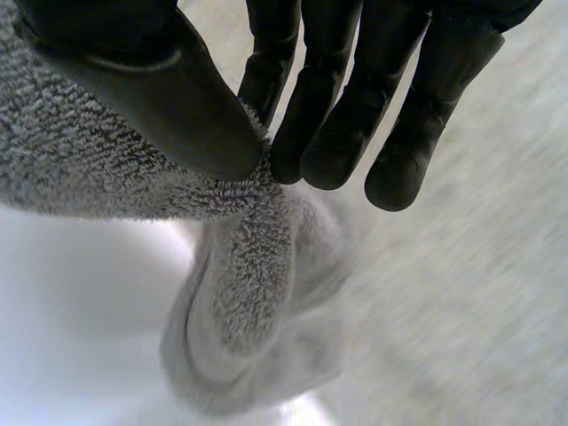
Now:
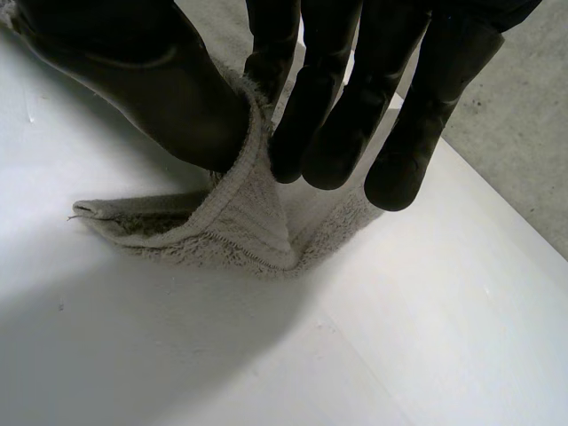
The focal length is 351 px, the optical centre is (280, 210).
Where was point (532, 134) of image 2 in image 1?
[356, 364]
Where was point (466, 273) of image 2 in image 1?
out of view
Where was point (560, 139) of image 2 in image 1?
[377, 373]
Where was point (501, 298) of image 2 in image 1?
out of view
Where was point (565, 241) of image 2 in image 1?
out of view
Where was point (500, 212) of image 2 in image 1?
out of view
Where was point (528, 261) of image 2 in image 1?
out of view
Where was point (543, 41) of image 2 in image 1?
[355, 281]
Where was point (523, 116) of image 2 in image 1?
[346, 345]
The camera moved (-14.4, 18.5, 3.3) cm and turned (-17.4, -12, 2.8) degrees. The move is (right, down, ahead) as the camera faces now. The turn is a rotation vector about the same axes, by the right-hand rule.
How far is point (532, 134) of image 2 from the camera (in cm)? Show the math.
Match in image 1: (356, 364)
Lens distortion: small
With the camera's turn undone = (356, 364) rotated by (17.4, 12, -2.8) degrees = (433, 249)
Shift in y = 249 − 134 = 115 px
Pixels from centre = 249 − 210 = 39 px
Depth = (focal length × move down − pixels from centre × move ahead) / shift = (351 × 18.5 − 39 × 3.3) / 115 = (6493.5 − 128.7) / 115 = 6364.8 / 115 = 55.3 cm
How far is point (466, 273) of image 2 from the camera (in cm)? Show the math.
Match in image 1: out of view, so can't triangulate
Depth by eye ≈ 38.3 cm
